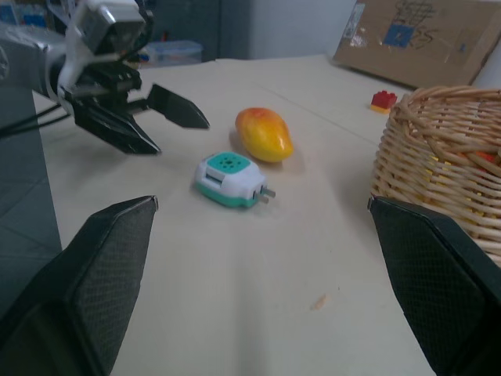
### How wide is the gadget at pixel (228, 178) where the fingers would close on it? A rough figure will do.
7cm

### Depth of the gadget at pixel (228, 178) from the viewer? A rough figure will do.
27cm

